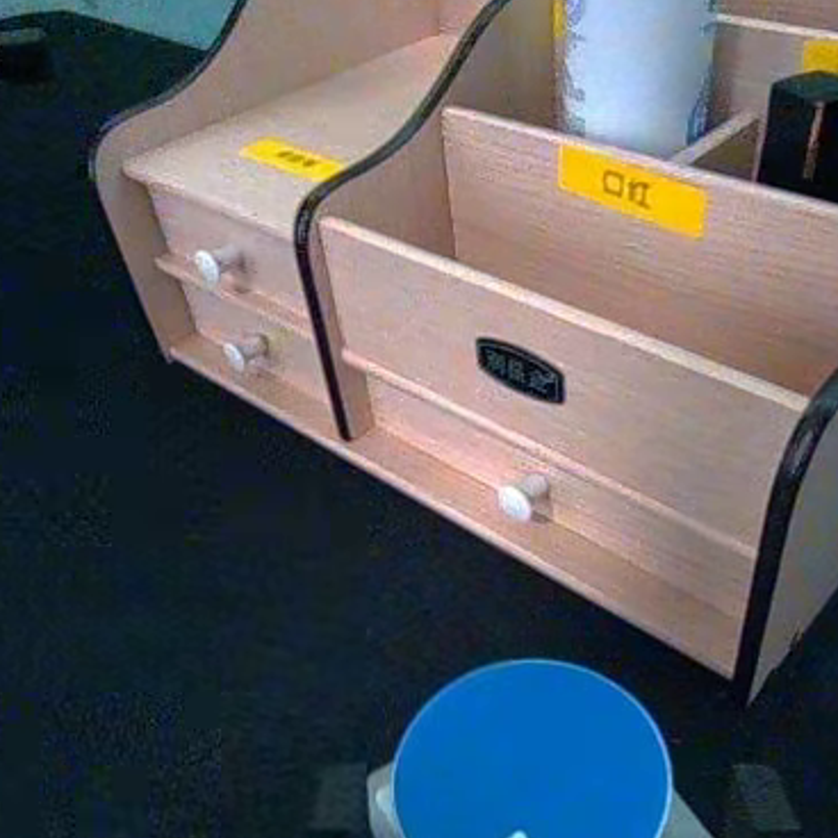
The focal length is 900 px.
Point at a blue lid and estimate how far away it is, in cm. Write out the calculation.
Location: (529, 777)
Edges: (395, 786), (670, 786)
Size in pixels = 670 - 395 = 275 px
Actual size ≈ 5.2 cm
Distance from the camera = focal length · actual size / size in pixels = 900 · 5.2 / 275 = 17.0 cm
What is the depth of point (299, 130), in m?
0.334
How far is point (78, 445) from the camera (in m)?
0.340
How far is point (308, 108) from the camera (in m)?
0.351
